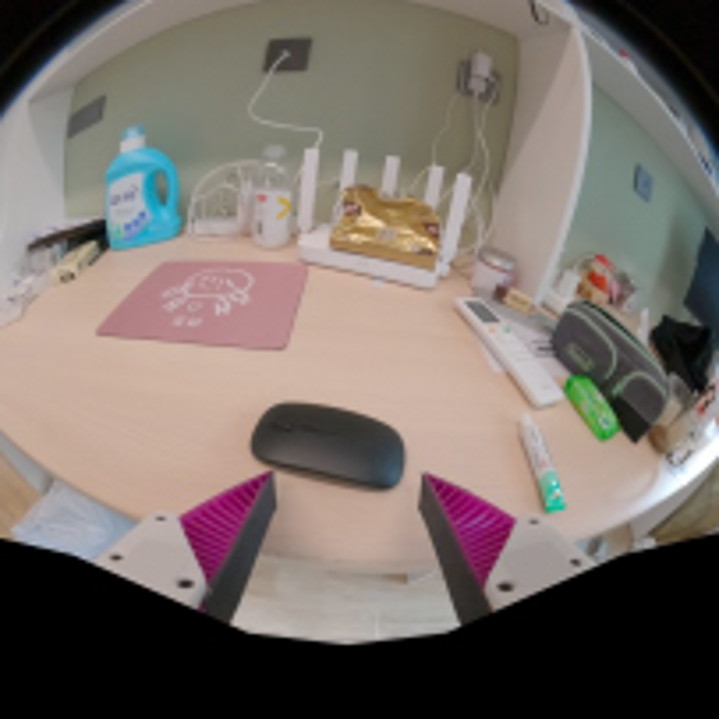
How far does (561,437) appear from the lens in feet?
0.86

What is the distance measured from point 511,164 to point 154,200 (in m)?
0.72

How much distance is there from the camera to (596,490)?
0.21m

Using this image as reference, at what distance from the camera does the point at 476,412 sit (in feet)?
0.91

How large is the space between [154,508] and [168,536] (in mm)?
119

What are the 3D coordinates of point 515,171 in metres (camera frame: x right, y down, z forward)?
(0.302, -0.359, 0.454)

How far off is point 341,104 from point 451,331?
0.48 metres

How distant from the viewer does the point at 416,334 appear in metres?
0.36

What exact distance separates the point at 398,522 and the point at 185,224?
71.3 centimetres

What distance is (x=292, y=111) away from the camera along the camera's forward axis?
1.459 ft

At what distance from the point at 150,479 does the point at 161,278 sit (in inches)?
13.59

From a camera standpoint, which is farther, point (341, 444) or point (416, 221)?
point (416, 221)

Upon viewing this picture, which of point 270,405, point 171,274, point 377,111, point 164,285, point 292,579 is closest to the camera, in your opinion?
point 270,405

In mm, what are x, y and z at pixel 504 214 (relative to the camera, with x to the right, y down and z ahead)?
(290, -287, 516)

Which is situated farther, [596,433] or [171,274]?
[171,274]

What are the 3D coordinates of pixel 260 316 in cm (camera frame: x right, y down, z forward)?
(-11.4, -5.0, 34.4)

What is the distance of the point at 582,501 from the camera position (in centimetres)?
20.5

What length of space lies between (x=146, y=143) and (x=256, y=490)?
778 millimetres

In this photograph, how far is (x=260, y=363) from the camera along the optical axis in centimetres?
28.8

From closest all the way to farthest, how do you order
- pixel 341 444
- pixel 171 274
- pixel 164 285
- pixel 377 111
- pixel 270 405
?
pixel 341 444 < pixel 270 405 < pixel 164 285 < pixel 171 274 < pixel 377 111

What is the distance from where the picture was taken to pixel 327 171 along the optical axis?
0.53 metres

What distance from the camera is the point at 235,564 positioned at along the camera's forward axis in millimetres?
82

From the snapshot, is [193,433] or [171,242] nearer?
[193,433]
